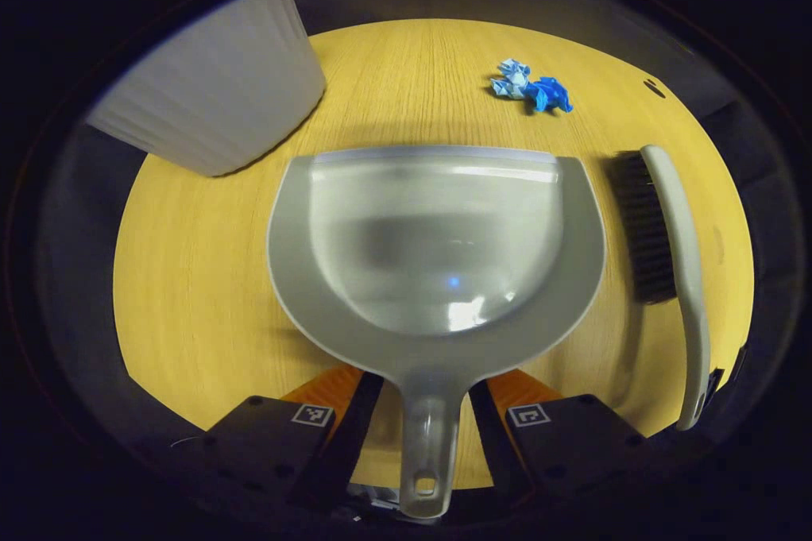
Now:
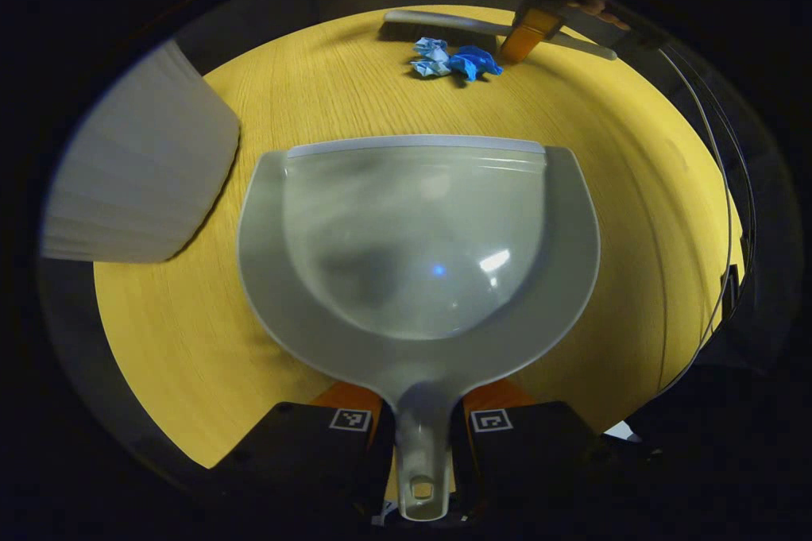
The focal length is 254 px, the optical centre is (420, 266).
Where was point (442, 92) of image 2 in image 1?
[508, 114]
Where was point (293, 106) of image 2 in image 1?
[376, 87]
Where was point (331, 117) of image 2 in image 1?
[403, 108]
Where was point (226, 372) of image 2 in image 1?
[215, 286]
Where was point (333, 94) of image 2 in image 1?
[413, 88]
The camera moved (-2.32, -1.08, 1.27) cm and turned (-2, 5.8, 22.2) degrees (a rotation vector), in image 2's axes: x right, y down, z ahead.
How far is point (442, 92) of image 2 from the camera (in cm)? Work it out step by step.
Match in image 1: (508, 114)
Lens distortion: too large to triangulate
Estimated depth: about 16.6 cm
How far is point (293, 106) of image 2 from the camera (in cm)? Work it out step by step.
Match in image 1: (376, 87)
Lens distortion: too large to triangulate
Estimated depth: about 16.4 cm
